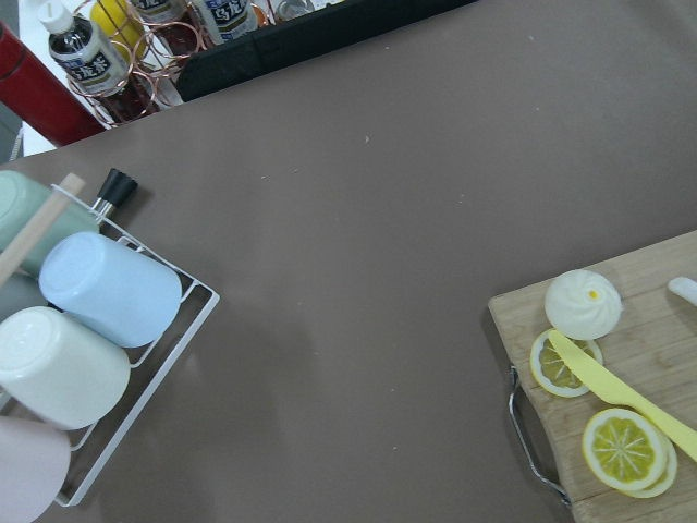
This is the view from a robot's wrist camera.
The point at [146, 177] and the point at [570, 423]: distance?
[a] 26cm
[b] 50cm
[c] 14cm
b
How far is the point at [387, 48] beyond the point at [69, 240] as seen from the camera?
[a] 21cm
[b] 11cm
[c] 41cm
a
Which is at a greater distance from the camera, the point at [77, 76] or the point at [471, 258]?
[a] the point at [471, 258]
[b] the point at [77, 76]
b
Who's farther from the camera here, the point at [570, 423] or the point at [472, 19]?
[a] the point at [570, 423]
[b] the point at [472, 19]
b
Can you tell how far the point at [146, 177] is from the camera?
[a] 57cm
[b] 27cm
a
